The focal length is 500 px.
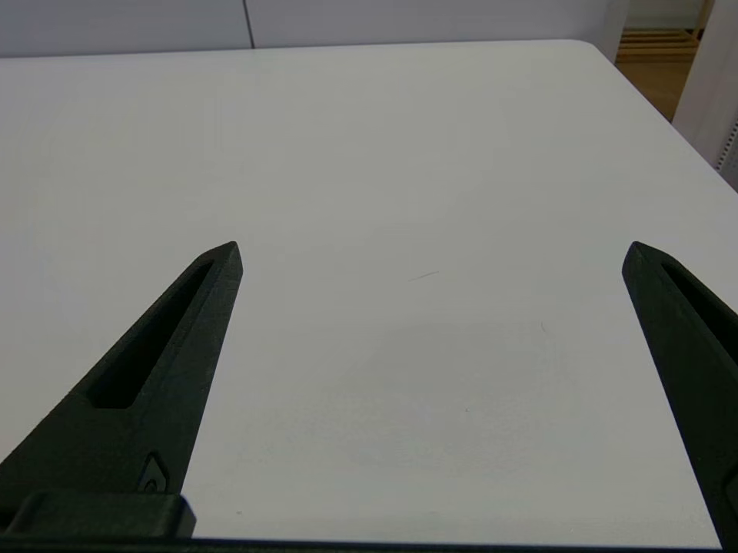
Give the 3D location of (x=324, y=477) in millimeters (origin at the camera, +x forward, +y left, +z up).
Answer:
(251, 22, -102)

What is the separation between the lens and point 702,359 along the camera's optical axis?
0.10 m

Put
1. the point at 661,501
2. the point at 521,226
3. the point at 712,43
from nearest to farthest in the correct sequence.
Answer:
the point at 661,501, the point at 521,226, the point at 712,43

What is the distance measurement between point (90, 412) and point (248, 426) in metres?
0.20

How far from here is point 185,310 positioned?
10.8 cm

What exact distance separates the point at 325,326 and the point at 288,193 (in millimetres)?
148

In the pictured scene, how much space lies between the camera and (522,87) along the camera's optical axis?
53.3cm

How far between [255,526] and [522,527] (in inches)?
4.98

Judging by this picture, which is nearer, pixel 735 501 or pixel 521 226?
pixel 735 501

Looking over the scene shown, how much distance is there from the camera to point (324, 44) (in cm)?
63.8

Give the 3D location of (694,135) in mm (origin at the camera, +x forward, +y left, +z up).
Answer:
(1295, -873, 378)

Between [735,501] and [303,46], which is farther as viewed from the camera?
[303,46]

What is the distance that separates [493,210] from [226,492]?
0.27 m

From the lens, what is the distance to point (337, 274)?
34.7cm

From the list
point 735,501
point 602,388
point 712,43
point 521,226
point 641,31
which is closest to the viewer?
point 735,501

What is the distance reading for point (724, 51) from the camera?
1.14 meters

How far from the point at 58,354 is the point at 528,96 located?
1.576 feet

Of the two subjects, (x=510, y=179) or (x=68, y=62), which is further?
(x=68, y=62)

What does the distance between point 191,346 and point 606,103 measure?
525 millimetres

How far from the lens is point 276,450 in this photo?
0.26 metres

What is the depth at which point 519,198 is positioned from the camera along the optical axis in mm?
396

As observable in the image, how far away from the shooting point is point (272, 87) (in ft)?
1.83

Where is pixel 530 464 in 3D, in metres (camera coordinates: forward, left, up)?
(0.248, -0.082, -0.096)
